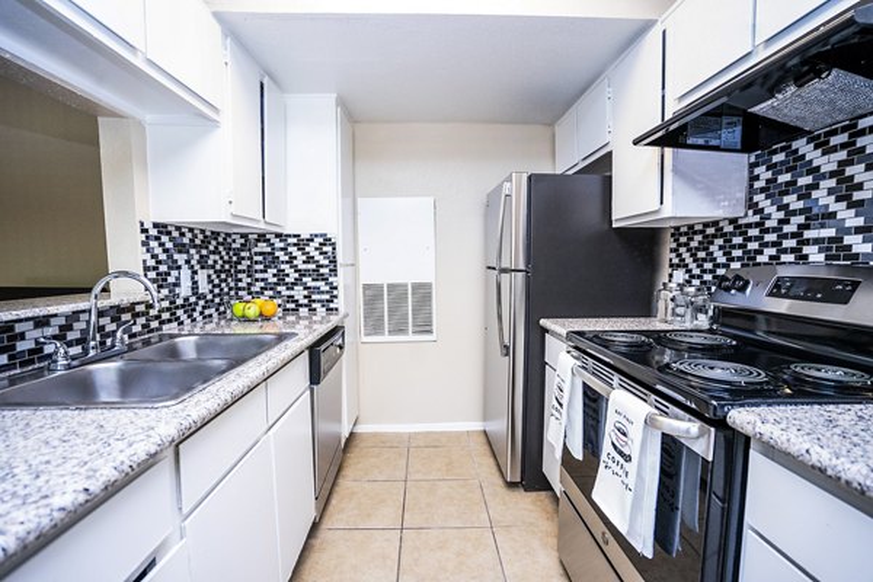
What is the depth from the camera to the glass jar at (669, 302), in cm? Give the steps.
Opposite edges: (671, 281), (661, 321)
True size across the view ≈ 19.5 cm
Size in pixels = sqrt((671 - 661)^2 + (321 - 281)^2) = 41 px
Focal length ≈ 390 px
Depth = focal length * true size / size in pixels = 390 * 19.5 / 41 = 185.5 cm
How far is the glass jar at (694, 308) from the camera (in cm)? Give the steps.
Opposite edges: (696, 285), (699, 326)
True size across the view ≈ 17.9 cm
Size in pixels = sqrt((699 - 696)^2 + (326 - 285)^2) = 41 px
Depth = focal length * true size / size in pixels = 390 * 17.9 / 41 = 170.3 cm
